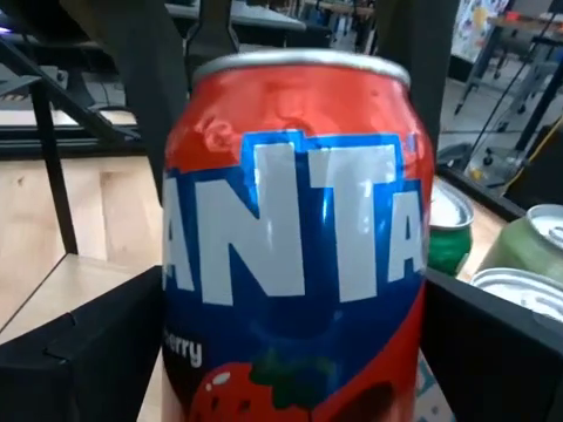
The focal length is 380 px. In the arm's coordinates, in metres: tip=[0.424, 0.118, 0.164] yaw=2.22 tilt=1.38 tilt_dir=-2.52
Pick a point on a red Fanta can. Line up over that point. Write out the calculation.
Red Fanta can: at (299, 235)
Going straight down, the gripper lands at: (291, 277)
Offset right in the image ~ -0.006 m (measured in the arm's xy plane; from this camera angle, the point appears right of the landing spot)
Offset up in the image ~ -0.024 m (measured in the arm's xy plane; from this camera angle, the point appears above the landing spot)
Image right, in the arm's axes = (cos(yaw), sin(yaw)) = (cos(2.22), sin(2.22)) = (-0.605, 0.797)
Image up, in the arm's axes = (-sin(yaw), cos(yaw)) = (-0.797, -0.605)
Move = offset right * image right + offset up * image up = -0.006 * (-0.605, 0.797) + (-0.024) * (-0.797, -0.605) = (0.023, 0.010) m
Goal = tip + move = (0.424, 0.118) + (0.023, 0.010) = (0.447, 0.128) m
Distance to move = sqrt(0.023**2 + 0.010**2) = 0.025 m
Lined up already (within 0.02 m)? 0.025 >= 0.02, so no
